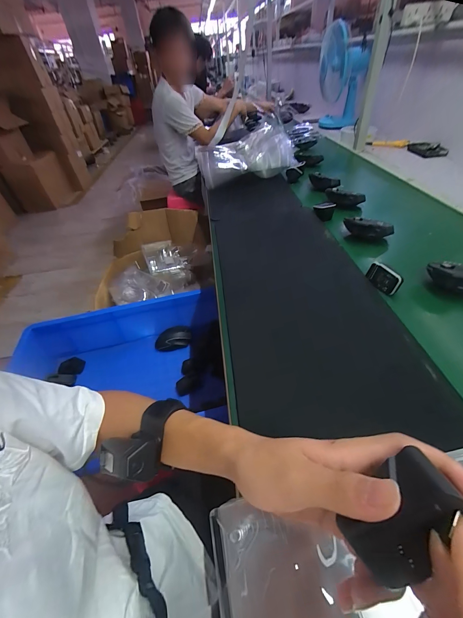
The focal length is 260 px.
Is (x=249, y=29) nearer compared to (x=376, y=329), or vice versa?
(x=376, y=329)

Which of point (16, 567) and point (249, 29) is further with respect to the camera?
point (249, 29)

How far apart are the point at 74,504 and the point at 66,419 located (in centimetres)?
8.9

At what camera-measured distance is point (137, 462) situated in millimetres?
227

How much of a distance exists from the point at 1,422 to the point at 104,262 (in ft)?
7.173

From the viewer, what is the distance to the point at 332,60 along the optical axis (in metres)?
1.134

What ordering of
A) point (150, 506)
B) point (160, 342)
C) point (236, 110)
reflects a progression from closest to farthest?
point (150, 506)
point (160, 342)
point (236, 110)

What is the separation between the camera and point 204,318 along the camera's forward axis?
824 mm

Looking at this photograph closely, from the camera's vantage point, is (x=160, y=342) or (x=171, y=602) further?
(x=160, y=342)

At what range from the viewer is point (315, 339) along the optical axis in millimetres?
707

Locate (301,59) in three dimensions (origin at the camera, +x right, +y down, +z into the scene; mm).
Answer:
(420, -1490, 1542)

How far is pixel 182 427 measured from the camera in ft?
0.834

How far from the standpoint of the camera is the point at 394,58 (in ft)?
2.797

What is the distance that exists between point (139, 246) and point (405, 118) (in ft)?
5.011

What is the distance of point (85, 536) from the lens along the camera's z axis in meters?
0.264

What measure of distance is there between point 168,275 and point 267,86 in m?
1.845

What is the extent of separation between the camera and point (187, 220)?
1.118 meters

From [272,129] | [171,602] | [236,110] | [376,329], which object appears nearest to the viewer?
[171,602]

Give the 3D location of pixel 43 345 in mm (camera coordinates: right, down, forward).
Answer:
(-548, 106, 751)

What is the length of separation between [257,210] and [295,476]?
0.749 metres

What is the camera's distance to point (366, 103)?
39.52 inches

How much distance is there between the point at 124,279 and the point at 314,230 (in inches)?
31.25

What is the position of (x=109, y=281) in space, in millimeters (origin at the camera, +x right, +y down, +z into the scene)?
(-526, -116, 1107)
